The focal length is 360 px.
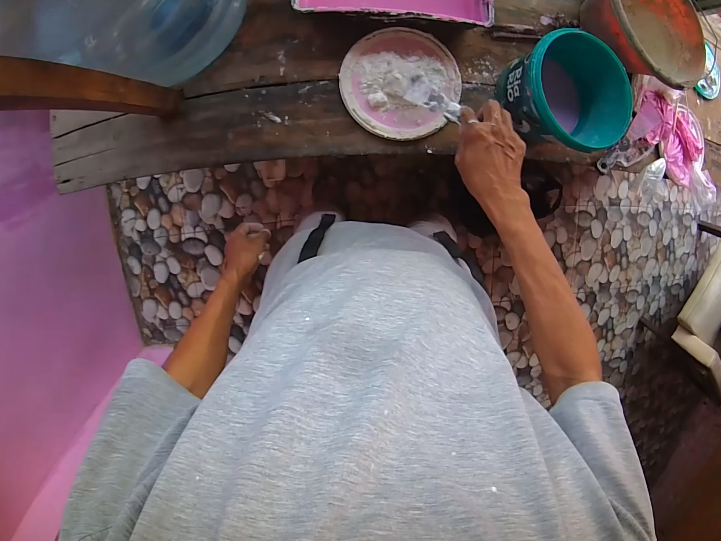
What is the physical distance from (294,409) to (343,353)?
5.9cm

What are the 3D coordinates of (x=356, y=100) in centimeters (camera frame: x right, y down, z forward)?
(-0.7, -25.4, 49.1)

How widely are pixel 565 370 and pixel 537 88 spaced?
328 millimetres

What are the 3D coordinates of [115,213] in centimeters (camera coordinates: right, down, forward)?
(-103.8, -24.6, 124.1)

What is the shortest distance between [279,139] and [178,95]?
0.19 meters

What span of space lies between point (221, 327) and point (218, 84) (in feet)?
1.23

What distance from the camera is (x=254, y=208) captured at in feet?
4.13

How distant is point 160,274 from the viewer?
1343mm

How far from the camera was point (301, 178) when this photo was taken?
1.23m

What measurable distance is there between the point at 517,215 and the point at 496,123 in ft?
0.34

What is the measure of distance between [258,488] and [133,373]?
17.1 centimetres

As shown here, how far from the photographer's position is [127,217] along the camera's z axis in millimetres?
1261

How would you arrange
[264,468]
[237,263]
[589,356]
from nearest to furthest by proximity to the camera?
[264,468] < [589,356] < [237,263]

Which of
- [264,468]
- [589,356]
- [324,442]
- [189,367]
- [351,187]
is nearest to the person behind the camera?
[264,468]

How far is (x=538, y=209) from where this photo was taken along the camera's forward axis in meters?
1.09

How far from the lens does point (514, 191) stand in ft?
1.16

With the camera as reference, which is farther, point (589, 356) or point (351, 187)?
point (351, 187)

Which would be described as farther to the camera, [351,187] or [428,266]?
[351,187]

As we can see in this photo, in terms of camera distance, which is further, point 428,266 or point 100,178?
point 100,178

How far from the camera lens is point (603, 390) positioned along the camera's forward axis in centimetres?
28.0

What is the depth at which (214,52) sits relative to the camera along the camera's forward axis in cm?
42.3

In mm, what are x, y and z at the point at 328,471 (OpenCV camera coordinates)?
(-17, 103, 163)

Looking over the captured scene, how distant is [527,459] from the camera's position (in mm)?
188
